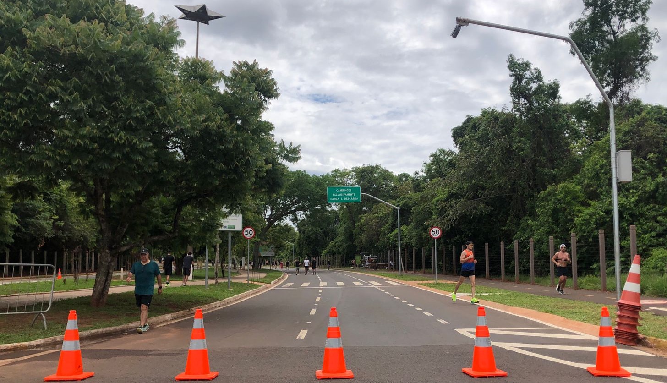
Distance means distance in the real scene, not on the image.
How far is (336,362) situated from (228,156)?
24.9 feet

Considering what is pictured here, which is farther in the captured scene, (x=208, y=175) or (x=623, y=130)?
(x=623, y=130)

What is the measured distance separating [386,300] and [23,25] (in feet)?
43.7

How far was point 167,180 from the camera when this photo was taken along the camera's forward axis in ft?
44.1

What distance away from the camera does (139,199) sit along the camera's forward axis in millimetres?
14586

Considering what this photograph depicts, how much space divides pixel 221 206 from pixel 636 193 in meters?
19.2

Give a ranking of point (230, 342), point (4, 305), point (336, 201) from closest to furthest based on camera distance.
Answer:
point (230, 342), point (4, 305), point (336, 201)

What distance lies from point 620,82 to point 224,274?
33389mm

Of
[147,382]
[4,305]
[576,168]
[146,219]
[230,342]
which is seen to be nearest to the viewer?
[147,382]

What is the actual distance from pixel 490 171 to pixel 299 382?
29.0 meters

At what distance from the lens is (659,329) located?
9219 millimetres

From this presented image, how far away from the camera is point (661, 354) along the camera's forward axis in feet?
25.8

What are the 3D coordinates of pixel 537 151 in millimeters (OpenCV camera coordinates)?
(12640, -2460, 32125)

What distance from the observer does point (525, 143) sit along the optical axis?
102 feet

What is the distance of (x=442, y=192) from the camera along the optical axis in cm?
3794

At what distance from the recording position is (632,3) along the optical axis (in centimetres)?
3169

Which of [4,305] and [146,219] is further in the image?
[146,219]

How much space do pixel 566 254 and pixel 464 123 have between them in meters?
32.2

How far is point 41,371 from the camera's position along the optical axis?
7.04m

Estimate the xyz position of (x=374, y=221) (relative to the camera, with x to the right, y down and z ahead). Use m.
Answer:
(5.28, 3.87, 66.69)

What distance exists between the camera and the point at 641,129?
26.1 m

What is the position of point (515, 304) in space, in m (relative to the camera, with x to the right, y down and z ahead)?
(5.31, 3.30, 15.12)

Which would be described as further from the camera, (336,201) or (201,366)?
(336,201)
